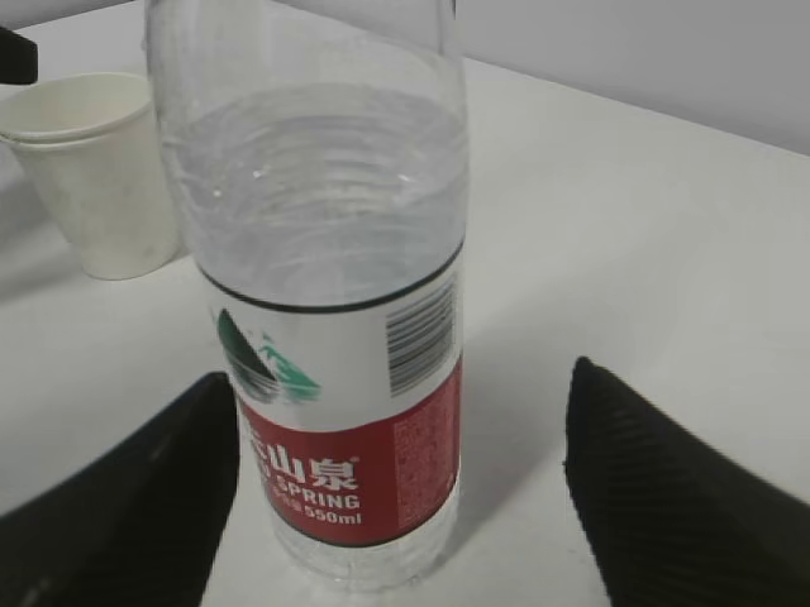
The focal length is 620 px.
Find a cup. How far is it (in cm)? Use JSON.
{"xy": [80, 133], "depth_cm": 27.9}
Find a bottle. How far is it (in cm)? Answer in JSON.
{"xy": [344, 277], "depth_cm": 12.1}
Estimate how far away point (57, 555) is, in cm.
6.5
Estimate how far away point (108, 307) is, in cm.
32.0
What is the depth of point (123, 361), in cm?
28.9
